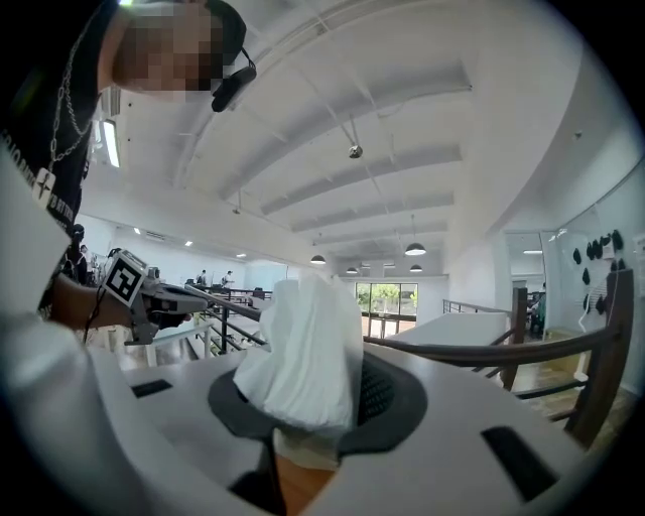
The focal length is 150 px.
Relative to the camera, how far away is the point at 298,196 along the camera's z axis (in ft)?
12.790

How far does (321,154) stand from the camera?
2.588 metres

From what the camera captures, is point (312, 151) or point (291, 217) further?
point (291, 217)

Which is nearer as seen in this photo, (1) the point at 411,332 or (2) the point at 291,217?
(1) the point at 411,332

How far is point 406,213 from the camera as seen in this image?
4104mm

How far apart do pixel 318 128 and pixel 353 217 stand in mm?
2990

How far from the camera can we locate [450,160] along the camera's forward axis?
2.022 metres

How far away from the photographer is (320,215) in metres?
5.068

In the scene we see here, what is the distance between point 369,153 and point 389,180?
35.56 inches

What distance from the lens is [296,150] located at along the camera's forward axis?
2.238 metres

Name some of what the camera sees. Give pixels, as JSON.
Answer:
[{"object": "tissue", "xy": [302, 348]}]

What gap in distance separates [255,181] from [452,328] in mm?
4653

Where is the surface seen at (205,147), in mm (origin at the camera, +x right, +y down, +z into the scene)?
(-2073, -1991, 1895)

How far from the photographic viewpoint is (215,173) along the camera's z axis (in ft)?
9.115

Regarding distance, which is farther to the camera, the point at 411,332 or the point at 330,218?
the point at 330,218

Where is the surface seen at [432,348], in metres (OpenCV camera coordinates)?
(0.423, 0.337, 0.466)

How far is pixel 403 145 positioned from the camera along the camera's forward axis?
2142 millimetres

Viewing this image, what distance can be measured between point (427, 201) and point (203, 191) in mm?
6100
